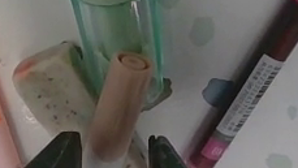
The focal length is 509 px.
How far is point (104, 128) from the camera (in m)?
0.144
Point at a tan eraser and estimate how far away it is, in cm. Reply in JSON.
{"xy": [49, 85], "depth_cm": 15.4}
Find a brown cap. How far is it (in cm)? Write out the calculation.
Location: (119, 93)
Edge pixels: (101, 159), (136, 53)
Apparent span = √((136 - 101)² + (159 - 53)²) = 112 px
Real span ≈ 3.3 cm
Depth = focal length · real span / apparent span = 509 · 3.3 / 112 = 15.0 cm
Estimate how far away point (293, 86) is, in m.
0.161
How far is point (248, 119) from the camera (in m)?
0.167
